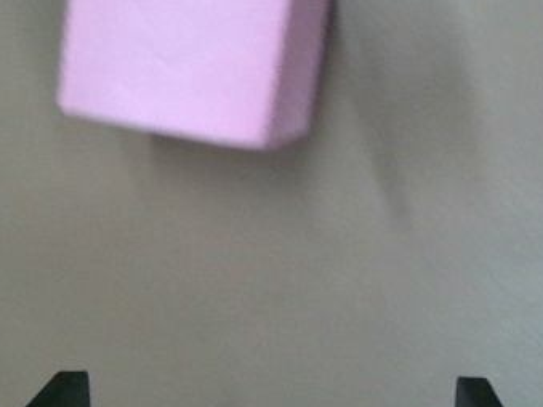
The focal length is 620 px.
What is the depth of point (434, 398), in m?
0.238
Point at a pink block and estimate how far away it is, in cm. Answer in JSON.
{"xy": [188, 23], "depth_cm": 17.2}
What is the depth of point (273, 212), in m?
0.238
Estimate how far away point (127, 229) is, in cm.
24.9
